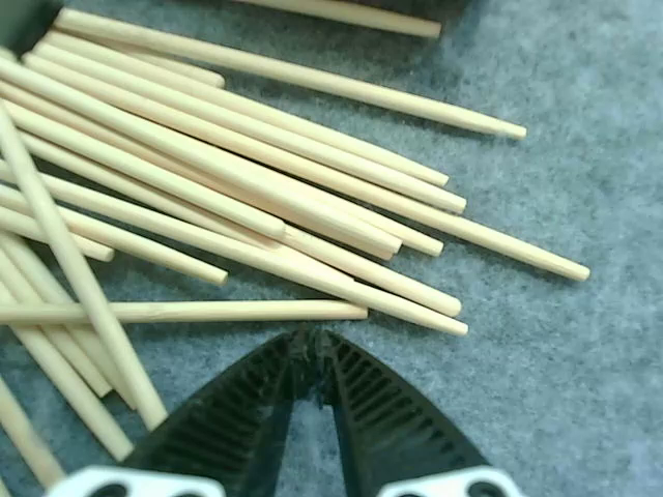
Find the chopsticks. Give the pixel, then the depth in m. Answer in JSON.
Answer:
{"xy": [229, 198], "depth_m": 0.132}

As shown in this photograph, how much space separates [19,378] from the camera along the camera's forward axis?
128 millimetres

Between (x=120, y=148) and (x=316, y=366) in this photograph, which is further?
(x=120, y=148)

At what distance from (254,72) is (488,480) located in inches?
4.85

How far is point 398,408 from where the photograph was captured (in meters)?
0.094

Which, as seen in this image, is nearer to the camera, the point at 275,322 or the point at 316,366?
the point at 316,366

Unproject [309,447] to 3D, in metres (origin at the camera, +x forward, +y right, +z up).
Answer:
(0.131, -0.010, -0.056)

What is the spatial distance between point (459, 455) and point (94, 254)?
4.09 inches

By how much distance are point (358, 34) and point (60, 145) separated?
95mm

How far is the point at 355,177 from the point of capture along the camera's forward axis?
0.452 ft

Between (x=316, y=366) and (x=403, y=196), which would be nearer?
(x=316, y=366)

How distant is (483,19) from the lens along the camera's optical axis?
0.500 feet

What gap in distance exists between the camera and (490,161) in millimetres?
145

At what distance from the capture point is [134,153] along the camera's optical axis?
134 millimetres

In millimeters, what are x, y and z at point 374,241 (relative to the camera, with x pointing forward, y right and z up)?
(132, 9, 2)

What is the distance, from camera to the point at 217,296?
13.6cm

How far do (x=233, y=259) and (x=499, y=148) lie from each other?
0.088 meters

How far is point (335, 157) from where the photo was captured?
135mm
